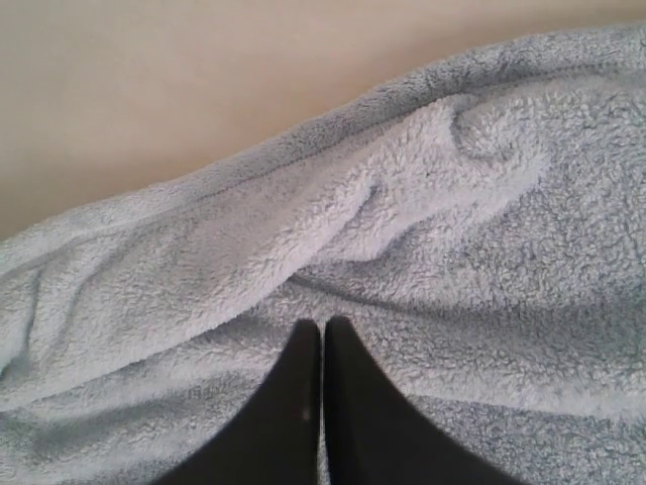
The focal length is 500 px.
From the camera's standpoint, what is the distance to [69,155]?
303 mm

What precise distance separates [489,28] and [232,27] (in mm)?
131

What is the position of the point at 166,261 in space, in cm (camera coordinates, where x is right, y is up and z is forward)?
(-8.4, -2.2, 27.0)

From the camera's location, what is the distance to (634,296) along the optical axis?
0.631 feet

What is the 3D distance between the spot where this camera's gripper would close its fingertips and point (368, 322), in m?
0.110

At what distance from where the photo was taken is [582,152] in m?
0.202

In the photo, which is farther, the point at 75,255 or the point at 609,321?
the point at 75,255

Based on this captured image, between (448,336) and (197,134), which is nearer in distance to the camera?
(448,336)

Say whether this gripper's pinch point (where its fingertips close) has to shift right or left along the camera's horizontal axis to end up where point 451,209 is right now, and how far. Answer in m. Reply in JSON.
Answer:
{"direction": "right", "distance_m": 0.058}

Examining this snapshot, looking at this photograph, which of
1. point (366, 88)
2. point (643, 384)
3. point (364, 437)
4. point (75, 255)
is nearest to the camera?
point (364, 437)

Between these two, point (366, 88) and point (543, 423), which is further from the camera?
point (366, 88)

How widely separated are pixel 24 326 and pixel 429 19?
0.940 feet

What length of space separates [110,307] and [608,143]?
0.838 ft

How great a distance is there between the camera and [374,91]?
0.772ft

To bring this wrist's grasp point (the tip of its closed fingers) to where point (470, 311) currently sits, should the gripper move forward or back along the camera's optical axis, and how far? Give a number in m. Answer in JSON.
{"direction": "forward", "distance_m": 0.093}

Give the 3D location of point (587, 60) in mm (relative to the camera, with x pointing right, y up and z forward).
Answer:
(109, 66, 204)

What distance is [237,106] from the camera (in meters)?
0.263

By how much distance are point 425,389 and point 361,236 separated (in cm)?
7.2

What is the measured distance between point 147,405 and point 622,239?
0.241 meters

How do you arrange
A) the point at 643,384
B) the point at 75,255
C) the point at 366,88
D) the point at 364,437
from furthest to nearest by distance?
the point at 75,255 → the point at 366,88 → the point at 643,384 → the point at 364,437

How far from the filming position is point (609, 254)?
0.196 metres

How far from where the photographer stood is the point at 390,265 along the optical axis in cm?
22.7

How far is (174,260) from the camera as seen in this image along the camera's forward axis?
268 mm

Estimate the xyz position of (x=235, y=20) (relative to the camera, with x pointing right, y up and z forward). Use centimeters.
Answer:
(-4.5, 10.7, 26.7)

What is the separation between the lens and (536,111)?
20.9 cm

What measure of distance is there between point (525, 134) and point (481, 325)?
0.082 meters

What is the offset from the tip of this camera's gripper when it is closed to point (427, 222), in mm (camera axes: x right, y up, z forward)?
(48, 31, 102)
